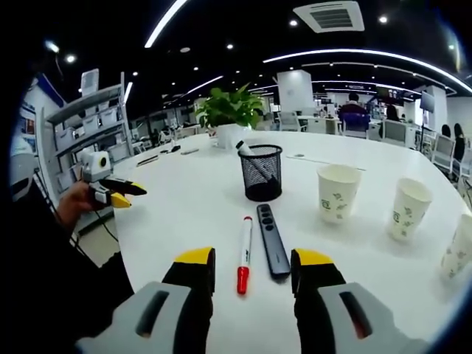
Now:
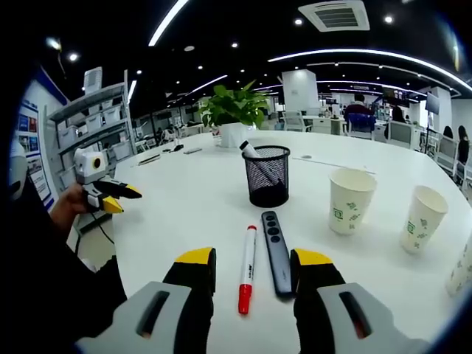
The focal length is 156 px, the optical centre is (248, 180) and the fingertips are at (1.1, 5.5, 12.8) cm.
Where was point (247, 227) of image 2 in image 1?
[243, 218]
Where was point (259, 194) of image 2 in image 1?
[254, 189]
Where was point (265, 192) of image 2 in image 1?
[260, 188]
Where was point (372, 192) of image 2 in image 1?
[357, 184]
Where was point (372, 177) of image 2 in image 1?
[359, 171]
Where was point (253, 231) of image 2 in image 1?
[249, 222]
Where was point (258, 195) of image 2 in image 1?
[253, 190]
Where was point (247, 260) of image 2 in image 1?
[244, 246]
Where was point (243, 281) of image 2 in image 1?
[241, 264]
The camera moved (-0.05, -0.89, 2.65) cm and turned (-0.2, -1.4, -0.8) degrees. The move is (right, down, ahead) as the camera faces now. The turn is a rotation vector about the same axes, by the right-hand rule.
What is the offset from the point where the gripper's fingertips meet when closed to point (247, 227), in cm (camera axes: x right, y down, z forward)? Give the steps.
Same point in image 1: (243, 218)
Lens distortion: small
Corrected for the turn = (243, 218) rotated by (0.2, 1.4, 0.8) degrees = (246, 217)
Shift in y = 217 − 227 = -10 px
Pixels from centre = 217 − 180 = 37 px
Depth = (focal length × move down − pixels from centre × move ahead) ÷ shift = (156 × (-0.89) − 37 × 2.65) ÷ (-10) = (-138.84 − 98.05) ÷ (-10) = -236.89 ÷ (-10) = 23.7 cm
Right of the camera ≈ -0.3 cm
Down from the camera ≈ 7.4 cm
From the fingertips = (right, down, depth) − fingertips = (-0.3, 7.4, 23.7) − (1.1, 5.5, 12.8) = (-1.4, 1.9, 10.9) cm
Between the fingers? no
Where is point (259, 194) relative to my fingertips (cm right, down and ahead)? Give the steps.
Same point in image 1: (254, 189)
Lens distortion: small
Corrected for the turn = (254, 189) rotated by (0.2, 1.4, 0.8) degrees = (258, 189)
Shift in y = 189 − 194 = -5 px, too small to triangulate
Estimated depth ≈ 28.6 cm
Right of the camera = (x − centre x) × depth ÷ focal length = (259 − 248) × 28.6 ÷ 156 = 2.0 cm
Down from the camera = (y − centre y) × depth ÷ focal length = (194 − 180) × 28.6 ÷ 156 = 2.6 cm
From the fingertips = (right, down, depth) − fingertips = (2.0, 2.6, 28.6) − (1.1, 5.5, 12.8) = (0.9, -2.9, 15.8) cm
Between the fingers? no
